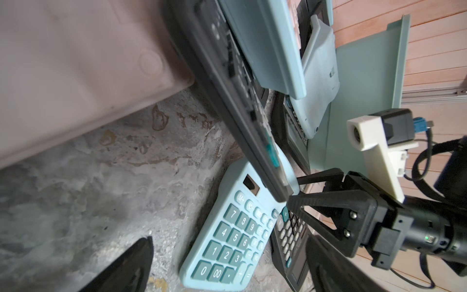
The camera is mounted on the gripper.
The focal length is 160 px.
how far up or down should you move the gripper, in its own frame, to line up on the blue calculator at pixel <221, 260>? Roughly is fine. 6 cm down
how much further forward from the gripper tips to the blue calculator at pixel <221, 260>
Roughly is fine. 3 cm
